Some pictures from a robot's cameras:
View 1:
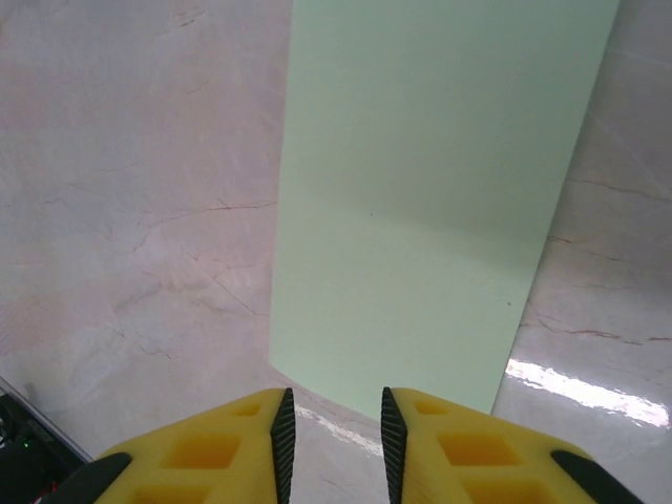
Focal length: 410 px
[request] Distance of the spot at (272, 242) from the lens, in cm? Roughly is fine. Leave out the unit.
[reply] 18
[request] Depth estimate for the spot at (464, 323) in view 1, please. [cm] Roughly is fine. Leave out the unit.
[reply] 14
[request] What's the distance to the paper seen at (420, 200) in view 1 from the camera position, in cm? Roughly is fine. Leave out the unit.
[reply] 14
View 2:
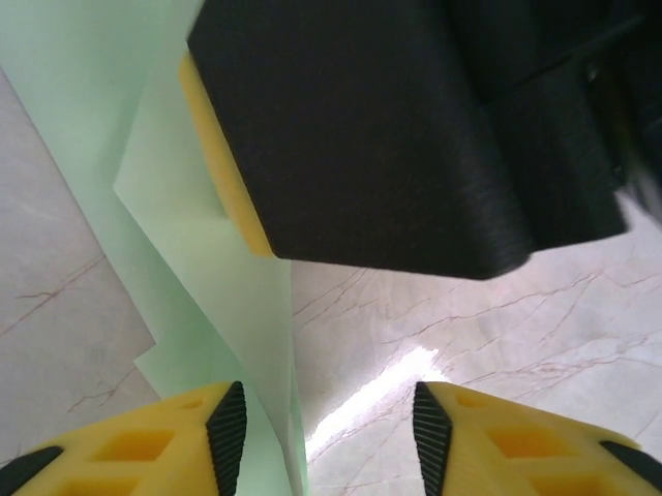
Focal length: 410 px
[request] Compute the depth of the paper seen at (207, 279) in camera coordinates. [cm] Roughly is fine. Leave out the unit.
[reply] 11
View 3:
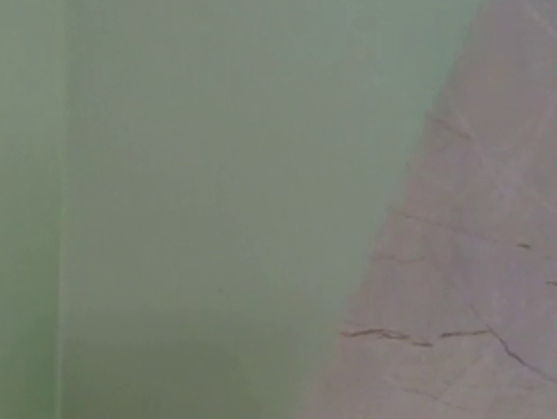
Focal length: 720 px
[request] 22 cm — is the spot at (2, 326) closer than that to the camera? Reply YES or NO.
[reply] YES
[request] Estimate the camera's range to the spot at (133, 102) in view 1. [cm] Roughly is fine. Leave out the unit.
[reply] 21
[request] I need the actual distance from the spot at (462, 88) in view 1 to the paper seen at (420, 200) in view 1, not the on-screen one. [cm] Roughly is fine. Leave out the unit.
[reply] 4
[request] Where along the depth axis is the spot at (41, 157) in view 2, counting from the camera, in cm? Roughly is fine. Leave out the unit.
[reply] 10
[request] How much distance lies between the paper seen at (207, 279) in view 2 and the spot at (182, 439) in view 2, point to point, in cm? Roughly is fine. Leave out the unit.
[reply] 5
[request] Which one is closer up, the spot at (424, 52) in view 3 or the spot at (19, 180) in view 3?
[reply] spot at (19, 180) in view 3
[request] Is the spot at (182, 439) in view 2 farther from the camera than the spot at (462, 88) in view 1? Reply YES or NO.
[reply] NO
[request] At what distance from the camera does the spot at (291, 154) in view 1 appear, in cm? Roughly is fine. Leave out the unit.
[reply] 16
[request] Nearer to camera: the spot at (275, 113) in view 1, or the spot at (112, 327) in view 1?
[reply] spot at (275, 113) in view 1
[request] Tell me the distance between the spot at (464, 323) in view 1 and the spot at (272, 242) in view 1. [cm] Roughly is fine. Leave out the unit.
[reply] 9
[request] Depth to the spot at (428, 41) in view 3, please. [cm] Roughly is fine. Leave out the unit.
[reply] 14
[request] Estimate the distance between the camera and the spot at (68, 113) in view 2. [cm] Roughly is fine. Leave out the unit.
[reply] 11
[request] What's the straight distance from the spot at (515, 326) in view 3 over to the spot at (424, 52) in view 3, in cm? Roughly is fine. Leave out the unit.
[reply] 5
